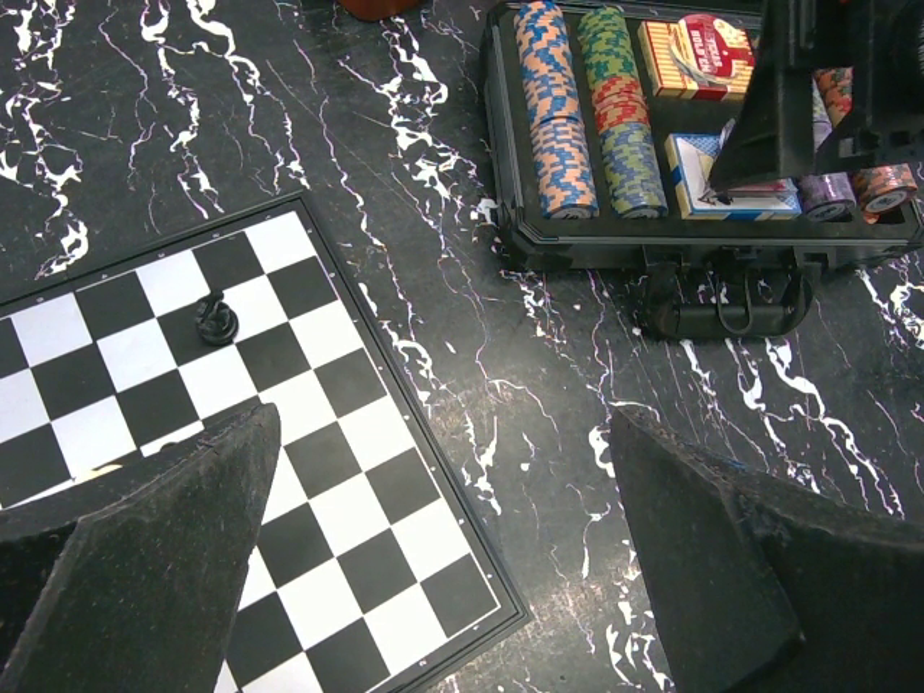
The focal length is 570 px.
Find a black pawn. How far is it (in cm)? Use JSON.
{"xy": [217, 321], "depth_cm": 33.6}
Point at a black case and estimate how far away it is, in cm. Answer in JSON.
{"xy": [784, 253], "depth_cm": 41.5}
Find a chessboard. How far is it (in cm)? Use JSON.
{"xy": [377, 588], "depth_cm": 32.1}
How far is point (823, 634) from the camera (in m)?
0.07
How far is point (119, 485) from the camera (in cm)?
8.9
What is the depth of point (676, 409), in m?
0.41
